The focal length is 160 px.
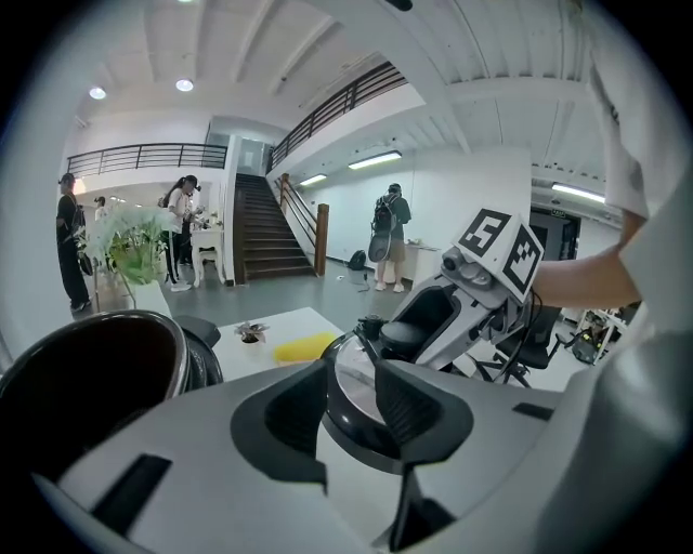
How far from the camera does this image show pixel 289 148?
11.723 ft

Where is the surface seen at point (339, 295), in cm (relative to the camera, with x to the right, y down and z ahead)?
(-14.8, 22.7, 224.1)

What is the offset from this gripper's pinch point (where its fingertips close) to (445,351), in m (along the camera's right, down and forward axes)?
(0.085, 0.017, 0.030)

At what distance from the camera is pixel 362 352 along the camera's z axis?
8.21 inches

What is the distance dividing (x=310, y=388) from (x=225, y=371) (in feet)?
1.16

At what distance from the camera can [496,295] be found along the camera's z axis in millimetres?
127

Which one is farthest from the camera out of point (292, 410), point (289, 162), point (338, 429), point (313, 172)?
point (313, 172)

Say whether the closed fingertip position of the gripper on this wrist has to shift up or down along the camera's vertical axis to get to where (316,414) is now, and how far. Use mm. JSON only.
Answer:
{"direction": "down", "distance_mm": 35}

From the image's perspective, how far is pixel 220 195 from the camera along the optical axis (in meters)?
1.98

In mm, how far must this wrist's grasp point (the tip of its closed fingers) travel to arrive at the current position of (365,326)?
135

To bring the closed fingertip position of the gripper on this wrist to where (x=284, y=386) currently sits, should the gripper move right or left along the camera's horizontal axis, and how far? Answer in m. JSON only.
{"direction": "left", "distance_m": 0.041}

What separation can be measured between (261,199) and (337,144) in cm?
246.8

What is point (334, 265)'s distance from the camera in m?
3.78

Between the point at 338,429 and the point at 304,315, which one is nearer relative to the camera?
the point at 338,429

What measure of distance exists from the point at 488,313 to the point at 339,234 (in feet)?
13.91

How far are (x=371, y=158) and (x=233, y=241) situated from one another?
8.700 ft

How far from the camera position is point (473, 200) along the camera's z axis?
2.02 metres

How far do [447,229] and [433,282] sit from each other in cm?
274.3

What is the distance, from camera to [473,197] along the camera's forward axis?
201.3 centimetres

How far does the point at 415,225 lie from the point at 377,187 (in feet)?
4.00

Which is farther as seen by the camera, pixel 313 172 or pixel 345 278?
pixel 313 172

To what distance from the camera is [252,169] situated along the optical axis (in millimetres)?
4388

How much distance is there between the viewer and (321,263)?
2.96 metres

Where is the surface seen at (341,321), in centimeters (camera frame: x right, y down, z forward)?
(-8.8, 43.4, 164.2)

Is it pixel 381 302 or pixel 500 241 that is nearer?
pixel 500 241

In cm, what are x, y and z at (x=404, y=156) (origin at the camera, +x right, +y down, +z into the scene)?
(104.6, -239.1, 265.5)

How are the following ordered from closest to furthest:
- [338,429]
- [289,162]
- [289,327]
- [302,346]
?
[338,429] < [302,346] < [289,327] < [289,162]
